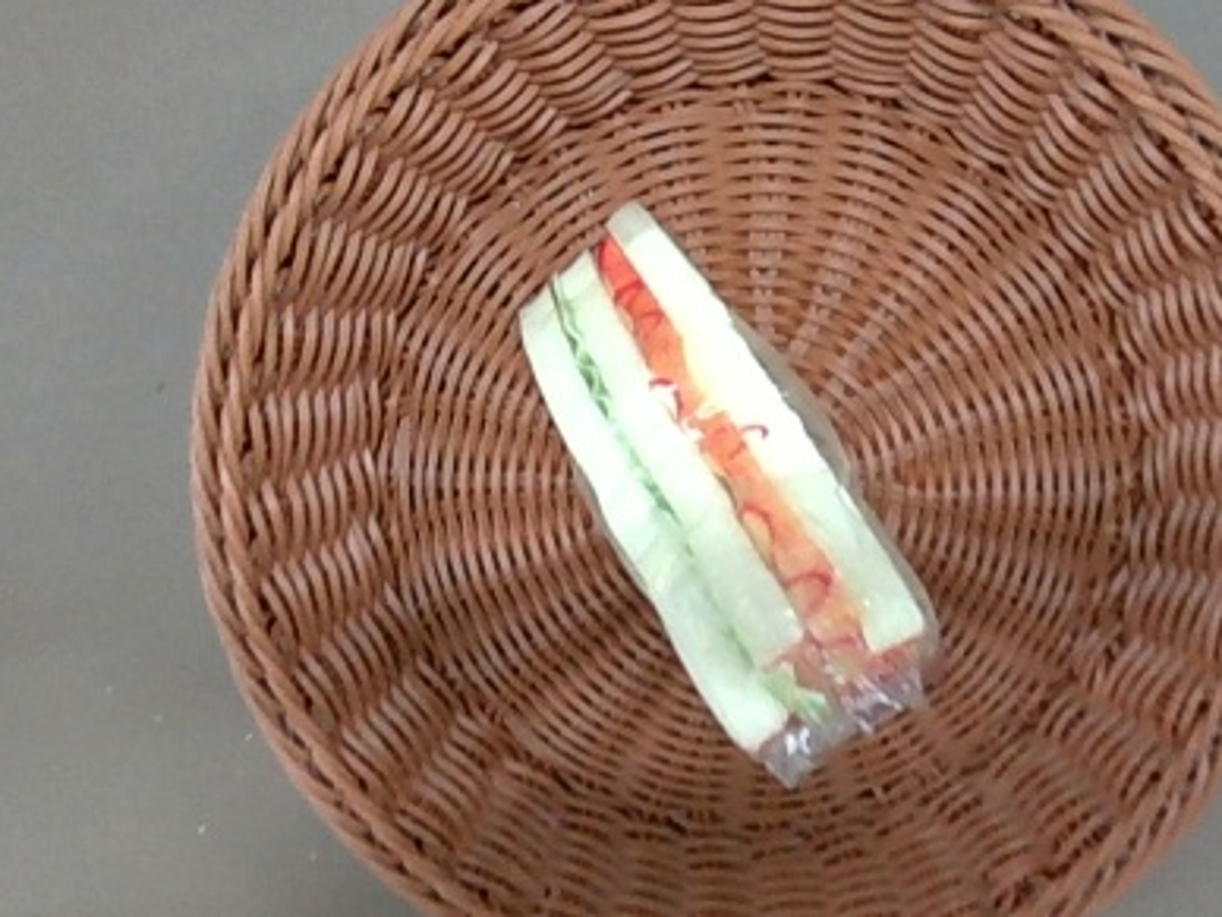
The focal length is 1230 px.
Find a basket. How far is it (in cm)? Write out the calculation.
Position in the image: (1103, 237)
Endpoints: (358, 853), (1166, 44)
Size in pixels = √((1166 - 358)² + (853 - 44)²) = 1143 px
Real size ≈ 29.0 cm
Depth = focal length · real size / size in pixels = 1230 · 29.0 / 1143 = 31.2 cm
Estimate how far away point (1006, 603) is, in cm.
35.7
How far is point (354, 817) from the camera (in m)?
0.333
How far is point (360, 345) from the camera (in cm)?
33.5
